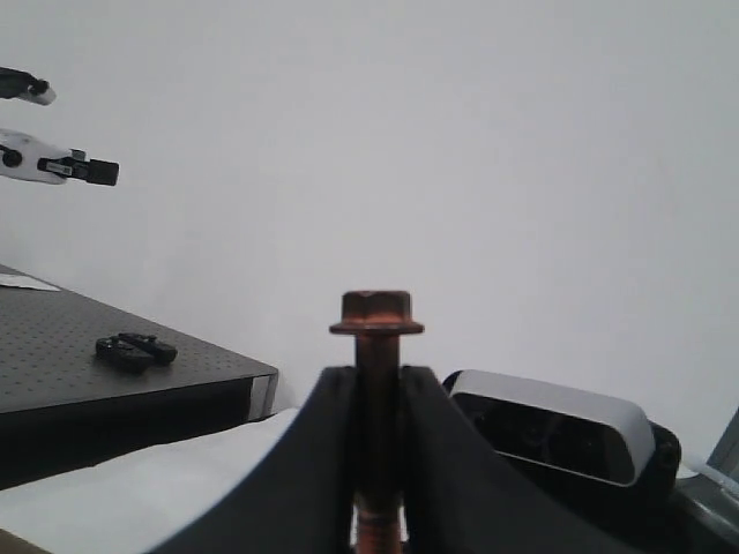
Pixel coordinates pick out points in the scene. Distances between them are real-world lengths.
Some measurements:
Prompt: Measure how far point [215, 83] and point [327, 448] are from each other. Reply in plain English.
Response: Somewhere around 1.052 meters.

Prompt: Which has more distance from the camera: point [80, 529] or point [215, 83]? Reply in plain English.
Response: Point [215, 83], it's more distant.

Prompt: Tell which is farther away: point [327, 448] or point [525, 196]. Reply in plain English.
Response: Point [525, 196] sits farther back.

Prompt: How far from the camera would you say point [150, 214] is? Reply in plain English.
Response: Somewhere near 1.107 meters.

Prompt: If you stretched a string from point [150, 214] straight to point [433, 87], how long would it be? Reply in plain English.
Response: I get 0.602 meters.

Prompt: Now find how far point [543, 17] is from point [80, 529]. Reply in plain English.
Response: 0.800 meters

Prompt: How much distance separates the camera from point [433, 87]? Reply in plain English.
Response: It's roughly 0.858 meters from the lens.

